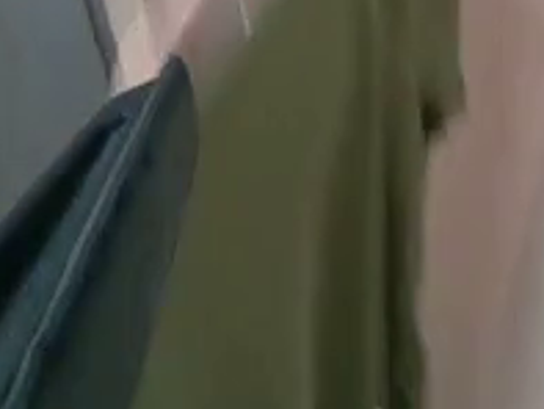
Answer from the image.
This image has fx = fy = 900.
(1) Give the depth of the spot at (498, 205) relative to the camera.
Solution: Around 745 mm
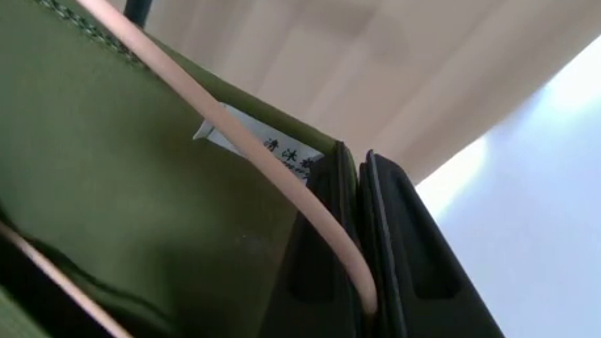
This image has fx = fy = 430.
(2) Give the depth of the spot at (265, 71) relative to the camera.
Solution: Around 861 mm
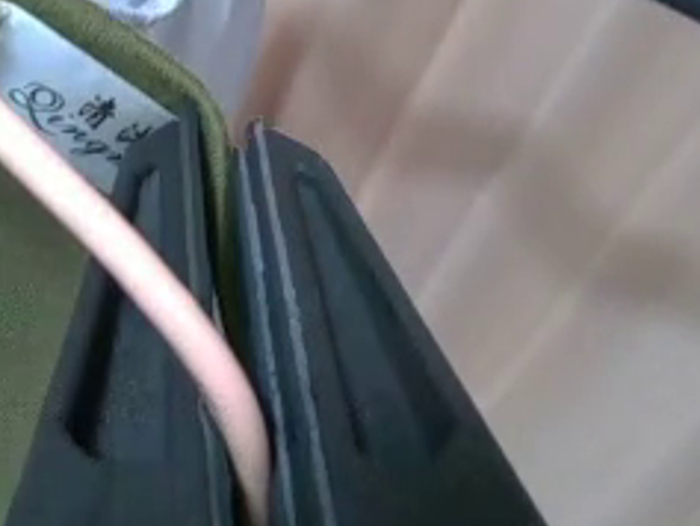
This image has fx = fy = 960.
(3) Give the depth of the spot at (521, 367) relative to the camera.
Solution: Around 912 mm
